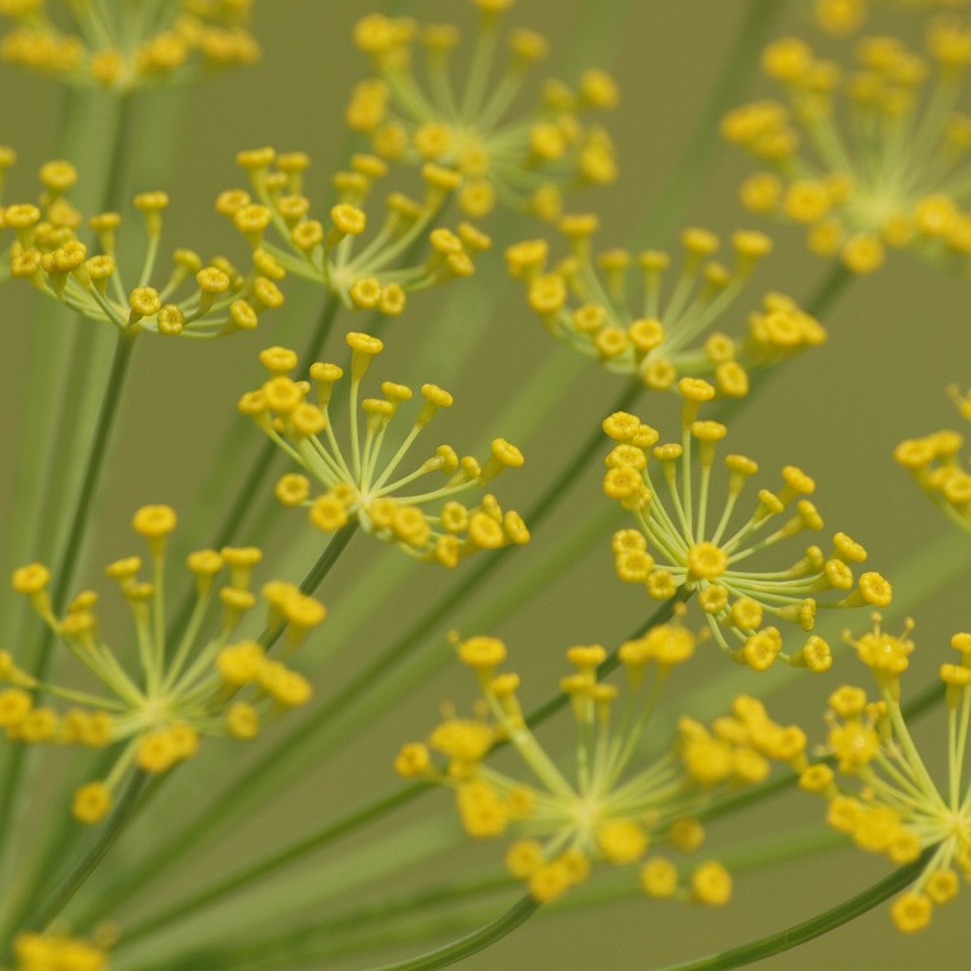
Okay, and how long is the yellow florets near 603,771?
Answer: In the real world, the longest dimension of the yellow florets near 603,771 is about 0.8 inches.
